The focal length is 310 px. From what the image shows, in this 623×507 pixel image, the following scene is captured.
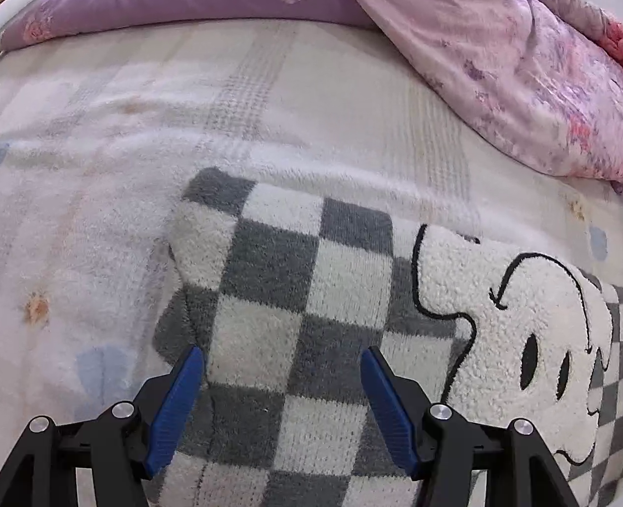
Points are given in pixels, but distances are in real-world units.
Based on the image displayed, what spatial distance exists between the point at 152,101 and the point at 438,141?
0.300m

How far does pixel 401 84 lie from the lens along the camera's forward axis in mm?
313

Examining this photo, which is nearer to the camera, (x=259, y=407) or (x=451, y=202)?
(x=259, y=407)

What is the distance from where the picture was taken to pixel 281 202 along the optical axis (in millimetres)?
207

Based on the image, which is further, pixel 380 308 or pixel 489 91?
pixel 489 91

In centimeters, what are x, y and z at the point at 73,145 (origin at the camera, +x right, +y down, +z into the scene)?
(-24.2, -11.9, 23.5)

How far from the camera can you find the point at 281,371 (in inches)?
6.53

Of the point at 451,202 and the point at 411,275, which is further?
the point at 451,202

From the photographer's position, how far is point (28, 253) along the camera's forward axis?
191 mm

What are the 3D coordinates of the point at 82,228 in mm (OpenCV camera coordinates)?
(-192, -24, 207)

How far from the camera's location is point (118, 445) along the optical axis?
5.4cm

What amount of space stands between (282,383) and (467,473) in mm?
126

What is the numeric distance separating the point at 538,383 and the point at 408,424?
180 mm

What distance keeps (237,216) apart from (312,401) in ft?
0.407

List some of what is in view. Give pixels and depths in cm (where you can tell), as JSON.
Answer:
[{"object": "pink-purple floral quilt", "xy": [504, 52]}, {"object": "pale fleece bed cover", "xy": [82, 162], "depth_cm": 23.0}, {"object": "grey-and-white checkered fleece garment", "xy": [296, 311], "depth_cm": 18.1}]

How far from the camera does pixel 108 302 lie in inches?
7.52

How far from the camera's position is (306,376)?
0.547 ft

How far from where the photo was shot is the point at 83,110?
253 millimetres
